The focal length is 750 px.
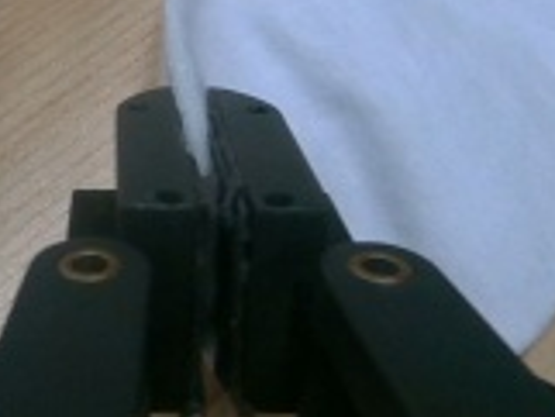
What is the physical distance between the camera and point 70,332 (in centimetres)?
6.4

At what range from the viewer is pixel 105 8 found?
125 mm

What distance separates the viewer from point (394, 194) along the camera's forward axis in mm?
110

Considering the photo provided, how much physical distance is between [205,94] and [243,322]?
37mm

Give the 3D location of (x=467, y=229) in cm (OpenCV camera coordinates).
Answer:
(2.5, 0.3, 11.0)

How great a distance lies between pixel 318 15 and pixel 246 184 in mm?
47

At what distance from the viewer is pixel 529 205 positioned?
0.400ft

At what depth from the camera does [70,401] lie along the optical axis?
0.186 feet

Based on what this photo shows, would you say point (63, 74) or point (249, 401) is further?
point (63, 74)

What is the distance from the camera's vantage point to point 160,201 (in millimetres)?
81

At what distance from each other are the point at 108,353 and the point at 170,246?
0.020 metres

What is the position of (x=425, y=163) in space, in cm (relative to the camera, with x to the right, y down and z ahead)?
(2.0, -0.7, 11.2)

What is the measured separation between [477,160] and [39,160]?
65 mm

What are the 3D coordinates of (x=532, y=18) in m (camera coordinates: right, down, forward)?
(0.041, -0.031, 0.130)

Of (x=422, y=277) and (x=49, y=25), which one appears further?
(x=49, y=25)

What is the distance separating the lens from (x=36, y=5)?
0.403 ft

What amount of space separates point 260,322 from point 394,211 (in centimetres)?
3.3

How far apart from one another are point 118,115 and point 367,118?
3.7cm

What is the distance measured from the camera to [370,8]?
12.3 centimetres

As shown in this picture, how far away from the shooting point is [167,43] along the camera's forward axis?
0.115m
